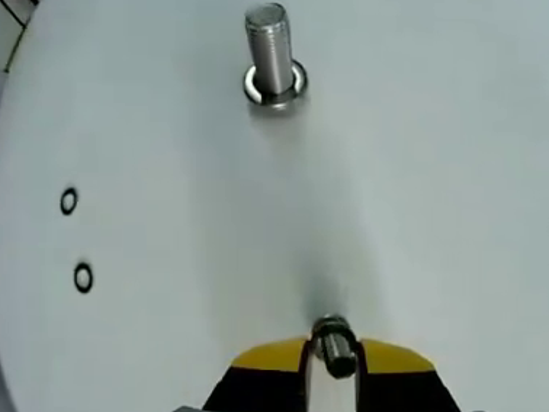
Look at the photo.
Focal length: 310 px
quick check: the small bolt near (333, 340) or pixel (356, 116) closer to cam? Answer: The small bolt near (333, 340).
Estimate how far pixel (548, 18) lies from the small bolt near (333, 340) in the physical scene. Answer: 360 mm.
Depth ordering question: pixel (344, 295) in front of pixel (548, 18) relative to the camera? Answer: Yes.
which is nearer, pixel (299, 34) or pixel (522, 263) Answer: Pixel (522, 263).
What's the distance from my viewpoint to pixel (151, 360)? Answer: 149 mm.
